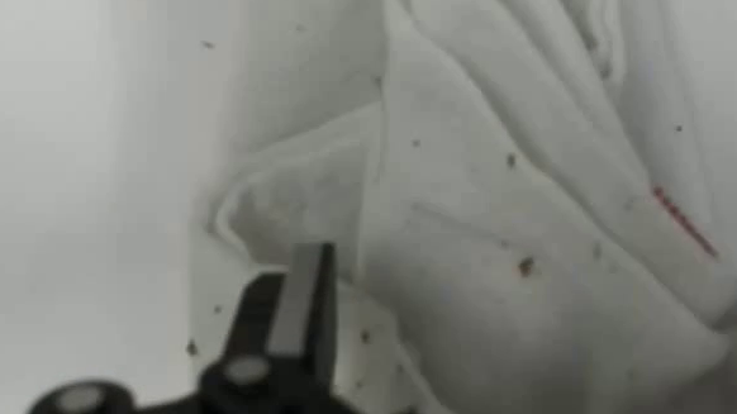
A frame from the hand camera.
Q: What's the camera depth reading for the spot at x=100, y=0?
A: 18.1 centimetres
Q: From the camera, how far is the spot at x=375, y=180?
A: 17.8 centimetres
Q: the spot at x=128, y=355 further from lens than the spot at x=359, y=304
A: yes
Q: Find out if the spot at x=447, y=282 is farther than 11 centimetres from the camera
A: yes
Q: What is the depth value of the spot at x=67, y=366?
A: 20.5 centimetres
